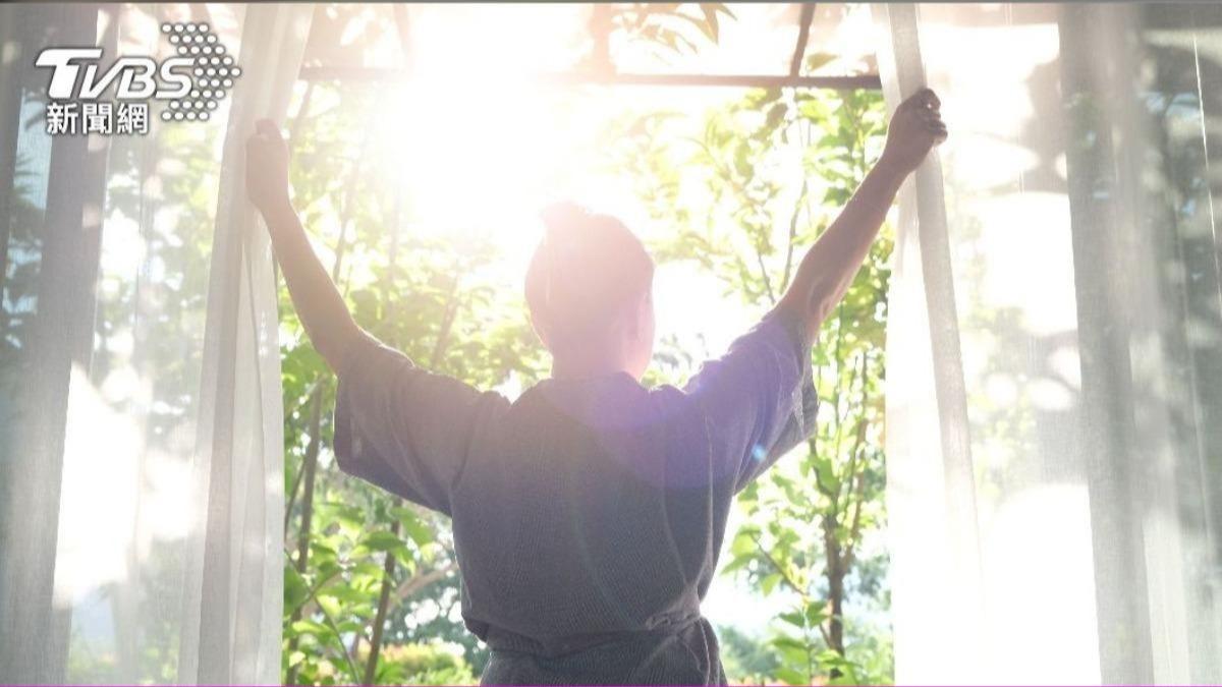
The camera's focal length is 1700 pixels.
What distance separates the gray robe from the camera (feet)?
9.7 feet
